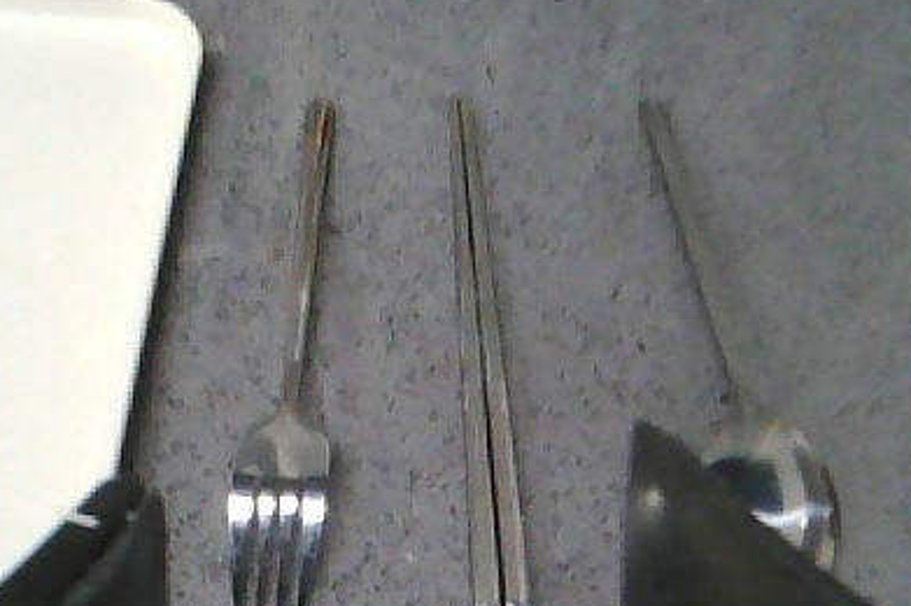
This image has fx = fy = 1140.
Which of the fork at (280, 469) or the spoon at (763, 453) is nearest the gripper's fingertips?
fork

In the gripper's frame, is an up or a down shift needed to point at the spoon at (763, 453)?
down

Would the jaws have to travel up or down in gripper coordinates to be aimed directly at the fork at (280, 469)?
down

